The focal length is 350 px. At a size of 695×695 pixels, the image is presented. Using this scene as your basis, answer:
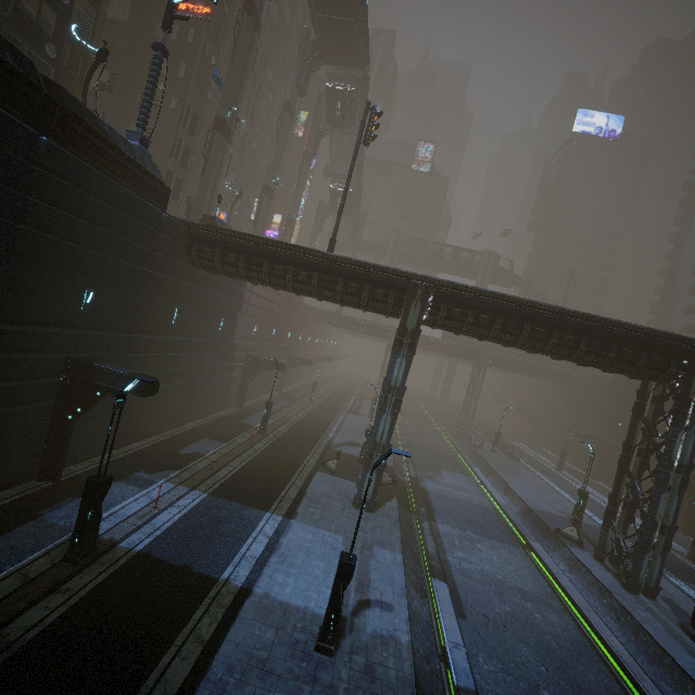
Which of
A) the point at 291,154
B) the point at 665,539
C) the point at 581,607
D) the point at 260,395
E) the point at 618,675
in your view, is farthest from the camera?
the point at 291,154

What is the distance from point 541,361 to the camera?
49.4 metres

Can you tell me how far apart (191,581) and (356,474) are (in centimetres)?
1337

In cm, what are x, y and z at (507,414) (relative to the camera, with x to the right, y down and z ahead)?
(3206, 1337, 6956)

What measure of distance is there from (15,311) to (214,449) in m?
12.2

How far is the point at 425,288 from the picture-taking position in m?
17.6

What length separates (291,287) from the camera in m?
18.4

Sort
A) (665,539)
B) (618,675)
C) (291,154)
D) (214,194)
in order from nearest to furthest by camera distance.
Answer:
(618,675)
(665,539)
(214,194)
(291,154)

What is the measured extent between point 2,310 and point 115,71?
92.8 ft

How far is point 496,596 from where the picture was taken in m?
15.4

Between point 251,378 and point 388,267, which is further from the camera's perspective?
point 251,378

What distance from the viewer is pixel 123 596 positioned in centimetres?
935

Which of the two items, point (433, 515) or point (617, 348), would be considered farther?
point (433, 515)

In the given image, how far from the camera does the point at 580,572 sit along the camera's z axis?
59.3 ft

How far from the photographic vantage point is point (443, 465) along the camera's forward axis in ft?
111

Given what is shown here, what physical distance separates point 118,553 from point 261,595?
464cm

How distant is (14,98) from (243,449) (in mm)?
18285

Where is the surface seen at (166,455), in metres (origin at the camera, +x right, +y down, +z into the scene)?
(-9.52, 5.69, 18.30)

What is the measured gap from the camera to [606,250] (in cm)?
7344

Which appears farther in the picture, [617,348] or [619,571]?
[619,571]

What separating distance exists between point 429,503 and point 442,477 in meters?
6.94

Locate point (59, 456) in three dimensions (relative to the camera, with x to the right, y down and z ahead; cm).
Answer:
(-1117, 423, 1347)

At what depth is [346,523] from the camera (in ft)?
52.8
